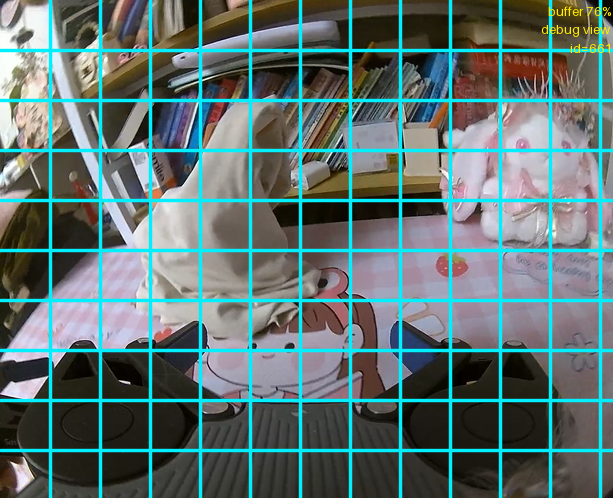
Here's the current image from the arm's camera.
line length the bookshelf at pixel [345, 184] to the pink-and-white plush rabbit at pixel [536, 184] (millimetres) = 268
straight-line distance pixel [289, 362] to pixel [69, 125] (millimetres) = 664
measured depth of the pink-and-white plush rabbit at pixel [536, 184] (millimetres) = 224
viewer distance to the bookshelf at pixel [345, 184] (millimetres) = 409
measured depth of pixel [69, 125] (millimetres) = 437
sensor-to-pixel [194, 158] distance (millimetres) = 482
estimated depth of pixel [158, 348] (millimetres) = 90
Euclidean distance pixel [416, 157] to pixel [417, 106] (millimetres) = 84
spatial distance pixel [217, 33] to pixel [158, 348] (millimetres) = 422
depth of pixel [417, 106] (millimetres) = 360
